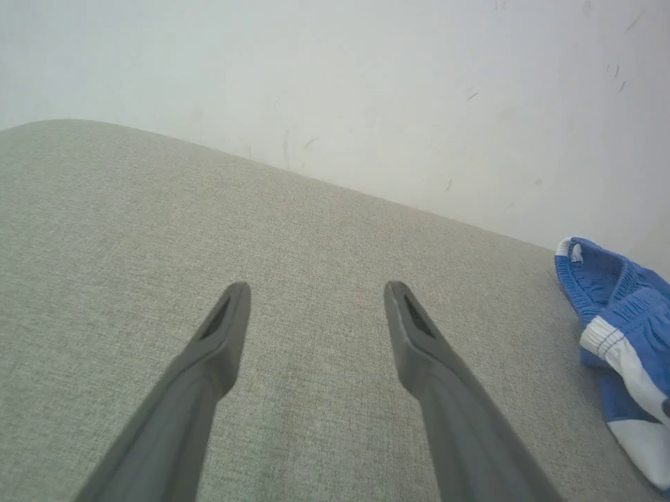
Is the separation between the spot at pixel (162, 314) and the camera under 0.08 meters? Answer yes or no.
no
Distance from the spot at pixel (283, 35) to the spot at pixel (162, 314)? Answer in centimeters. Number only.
40.7
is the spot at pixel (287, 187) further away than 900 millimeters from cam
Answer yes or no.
no
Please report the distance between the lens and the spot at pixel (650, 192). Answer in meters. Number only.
0.511
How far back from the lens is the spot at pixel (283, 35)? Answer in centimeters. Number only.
44.1
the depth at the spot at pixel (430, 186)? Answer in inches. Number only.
21.5
